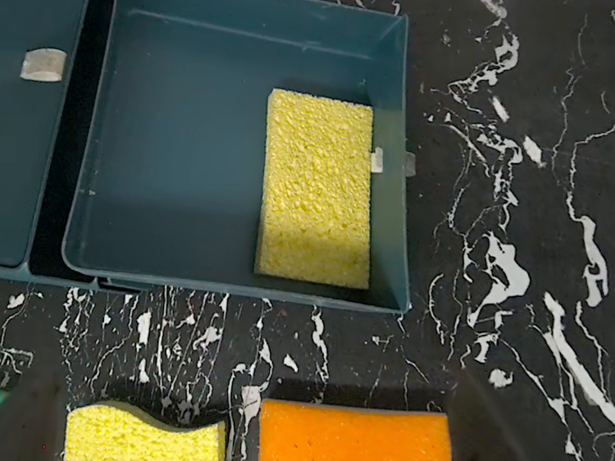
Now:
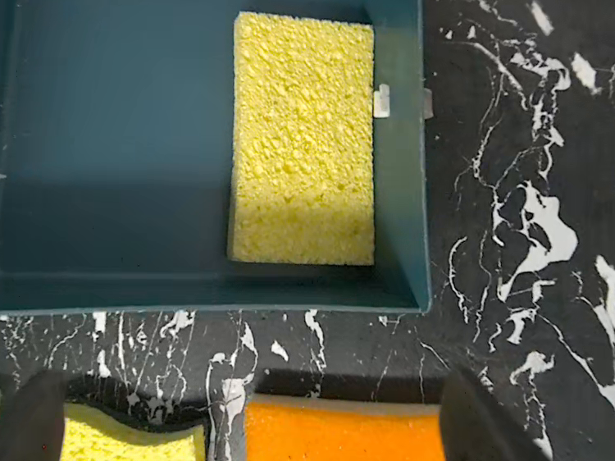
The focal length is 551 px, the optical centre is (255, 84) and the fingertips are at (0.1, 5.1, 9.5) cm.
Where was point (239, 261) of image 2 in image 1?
[264, 274]
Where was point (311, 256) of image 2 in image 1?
[319, 276]
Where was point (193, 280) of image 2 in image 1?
[226, 287]
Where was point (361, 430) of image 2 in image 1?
[354, 423]
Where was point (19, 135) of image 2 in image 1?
[106, 165]
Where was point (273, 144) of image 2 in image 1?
[293, 187]
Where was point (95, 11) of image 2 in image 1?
[168, 80]
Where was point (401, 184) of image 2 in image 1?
[389, 223]
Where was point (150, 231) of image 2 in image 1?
[197, 246]
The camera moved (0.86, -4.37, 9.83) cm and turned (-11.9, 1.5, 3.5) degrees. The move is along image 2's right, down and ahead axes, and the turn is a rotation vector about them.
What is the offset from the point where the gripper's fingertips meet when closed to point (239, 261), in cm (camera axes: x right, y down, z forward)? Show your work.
Same point in image 1: (264, 274)
Lens distortion: small
Without the rotation = (264, 274) rotated by (11.9, -1.5, -3.5) degrees = (257, 152)
Disparity in y = 152 - 261 = -109 px
Pixels from centre = 152 - 84 = 68 px
Depth = (focal length · move down - pixels from centre · move ahead) / disparity = (551 · (-4.37) - 68 · 9.83) / (-109) = (-2407.87 - 668.44) / (-109) = -3076.31 / (-109) = 28.2 cm
Right of the camera ≈ -0.8 cm
Down from the camera ≈ 8.5 cm
Offset = (right, down, depth) - fingertips = (-0.8, 8.5, 28.2) - (0.1, 5.1, 9.5) = (-0.9, 3.4, 18.7) cm
Between the fingers? no
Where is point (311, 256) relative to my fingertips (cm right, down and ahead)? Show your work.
Same point in image 1: (319, 276)
Lens distortion: small
Without the rotation = (319, 276) rotated by (11.9, -1.5, -3.5) degrees = (309, 151)
Disparity in y = 151 - 256 = -105 px
Pixels from centre = 151 - 84 = 67 px
Depth = (focal length · move down - pixels from centre · move ahead) / disparity = (551 · (-4.37) - 67 · 9.83) / (-105) = (-2407.87 - 658.61) / (-105) = -3066.48 / (-105) = 29.2 cm
Right of the camera ≈ 3.0 cm
Down from the camera ≈ 8.5 cm
Offset = (right, down, depth) - fingertips = (3.0, 8.5, 29.2) - (0.1, 5.1, 9.5) = (2.9, 3.4, 19.7) cm
Between the fingers? no
